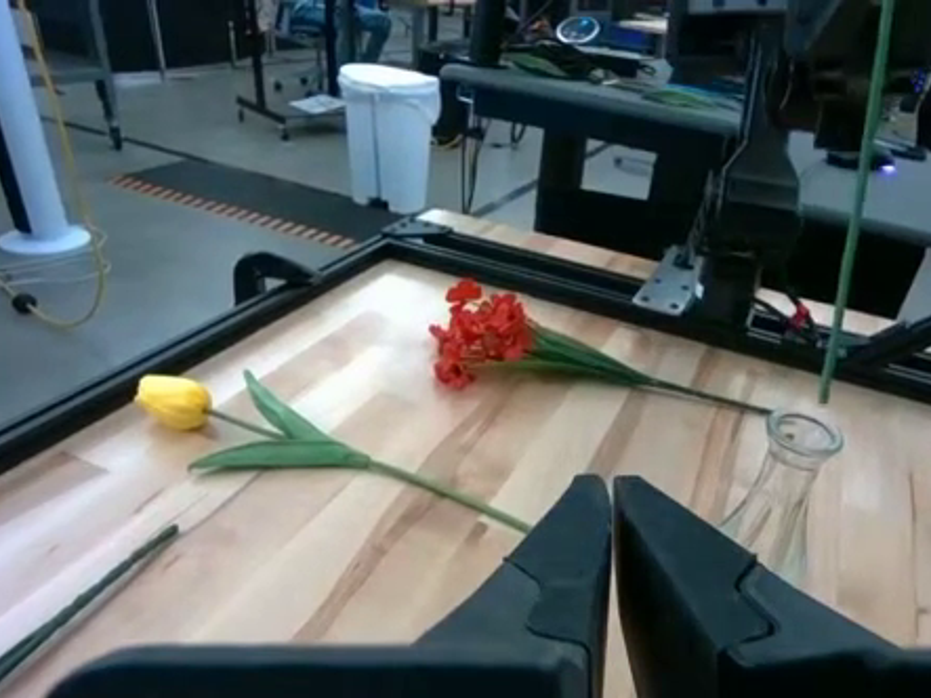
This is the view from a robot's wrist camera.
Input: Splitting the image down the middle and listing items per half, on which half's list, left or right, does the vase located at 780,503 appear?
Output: Right
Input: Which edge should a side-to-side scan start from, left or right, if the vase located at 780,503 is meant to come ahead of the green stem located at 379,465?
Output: Right
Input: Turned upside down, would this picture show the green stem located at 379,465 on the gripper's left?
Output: No
